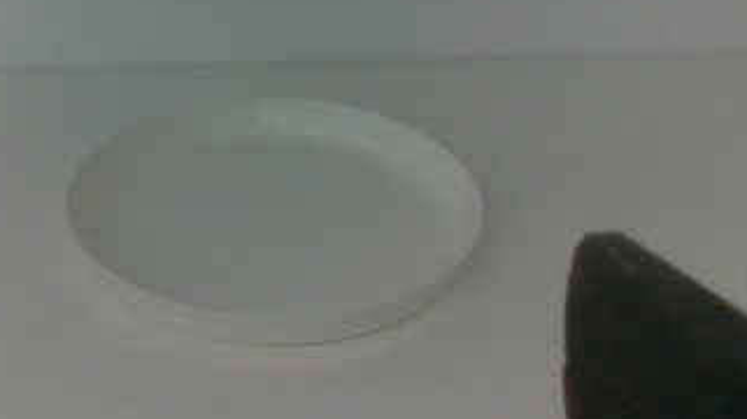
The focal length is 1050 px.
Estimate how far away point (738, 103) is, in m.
0.580
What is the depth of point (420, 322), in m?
0.413
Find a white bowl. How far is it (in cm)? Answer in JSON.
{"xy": [275, 210], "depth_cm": 48.4}
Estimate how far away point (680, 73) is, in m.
0.616
